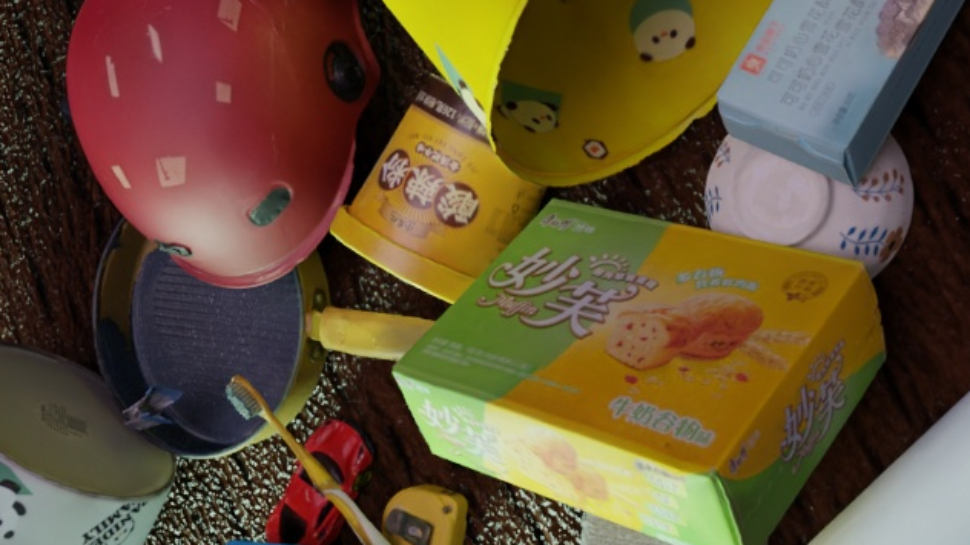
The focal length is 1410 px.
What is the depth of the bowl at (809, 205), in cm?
76.9
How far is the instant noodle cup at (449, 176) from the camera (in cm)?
85.6
